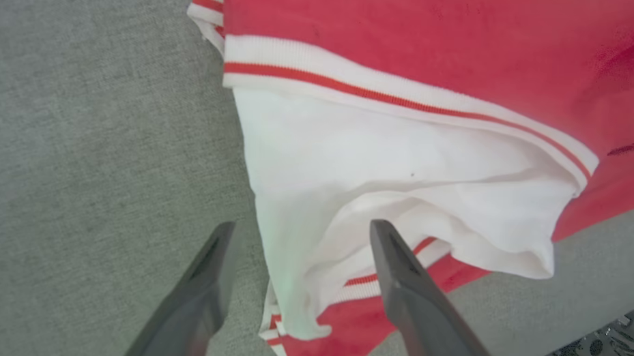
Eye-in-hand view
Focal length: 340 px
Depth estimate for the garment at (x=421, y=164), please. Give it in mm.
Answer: ~159 mm
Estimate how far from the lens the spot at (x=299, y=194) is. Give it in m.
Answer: ~0.151 m
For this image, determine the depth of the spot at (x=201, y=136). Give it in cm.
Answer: ~15.2 cm
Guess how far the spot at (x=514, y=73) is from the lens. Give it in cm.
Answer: ~16.9 cm
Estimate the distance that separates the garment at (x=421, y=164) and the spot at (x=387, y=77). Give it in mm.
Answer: ~45 mm
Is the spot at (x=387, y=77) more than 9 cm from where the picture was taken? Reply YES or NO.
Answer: YES
